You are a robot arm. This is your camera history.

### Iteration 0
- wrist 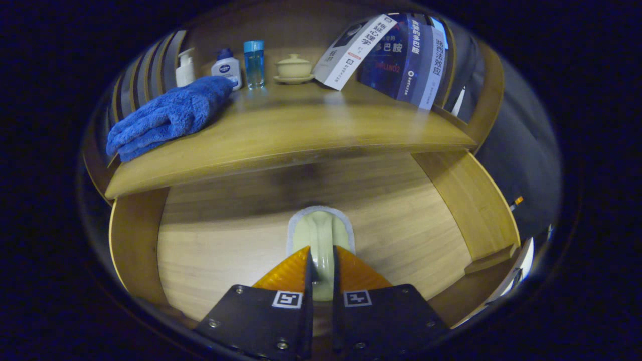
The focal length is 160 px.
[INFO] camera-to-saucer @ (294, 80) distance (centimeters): 23.7

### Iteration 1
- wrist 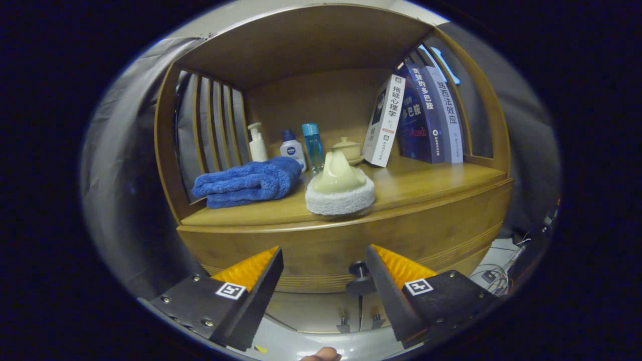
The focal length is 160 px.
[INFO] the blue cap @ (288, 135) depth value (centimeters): 41.1
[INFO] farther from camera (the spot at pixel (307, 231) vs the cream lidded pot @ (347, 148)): cream lidded pot @ (347, 148)
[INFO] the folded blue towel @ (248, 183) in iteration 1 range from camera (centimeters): 21.1
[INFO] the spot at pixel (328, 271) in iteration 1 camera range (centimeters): 16.9
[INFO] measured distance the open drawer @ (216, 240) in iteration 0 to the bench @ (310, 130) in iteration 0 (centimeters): 18.6
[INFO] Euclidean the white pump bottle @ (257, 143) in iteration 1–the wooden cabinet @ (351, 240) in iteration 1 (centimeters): 38.5
